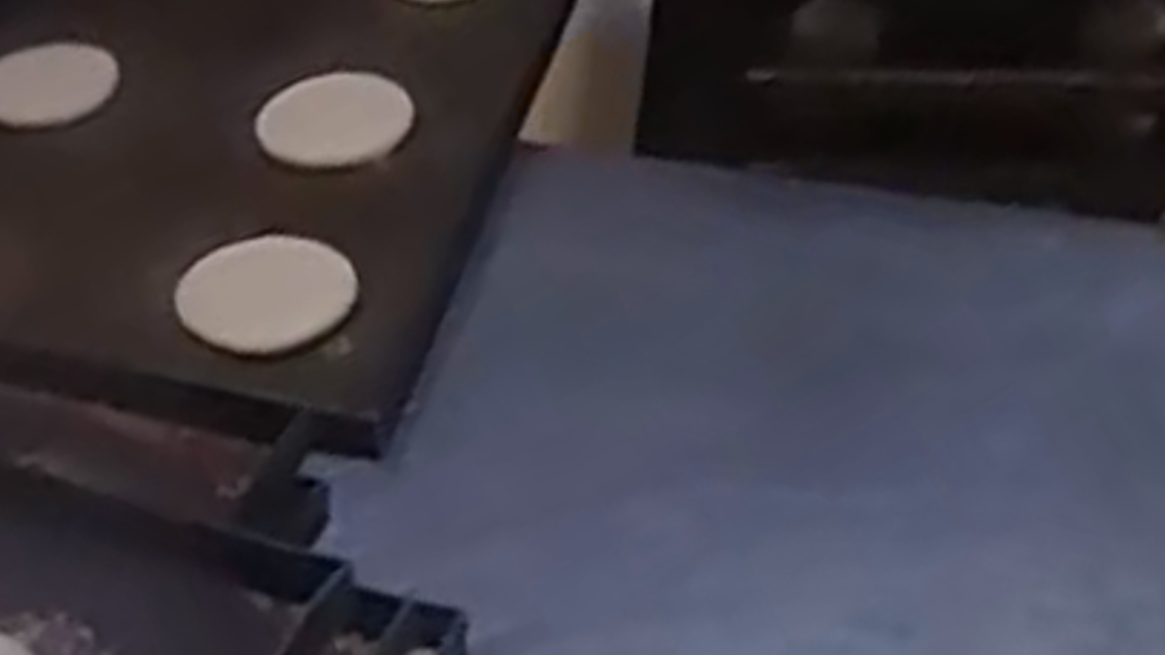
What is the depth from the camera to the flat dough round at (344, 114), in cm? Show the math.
Opposite edges: (255, 119), (415, 118)
Real span parallel to the image plane ~ 9.4 cm
Span in pixels = sqrt((415 - 255)**2 + (119 - 118)**2) = 160 px
Focal length ~ 1950 px
Distance from the camera = focal length * real span / span in pixels = 1950 * 9.4 / 160 = 114.6 cm
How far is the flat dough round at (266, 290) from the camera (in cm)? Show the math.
Opposite edges: (175, 316), (356, 274)
Real span parallel to the image plane ~ 9.8 cm
Span in pixels = sqrt((356 - 175)**2 + (316 - 274)**2) = 186 px
Distance from the camera = focal length * real span / span in pixels = 1950 * 9.8 / 186 = 102.7 cm
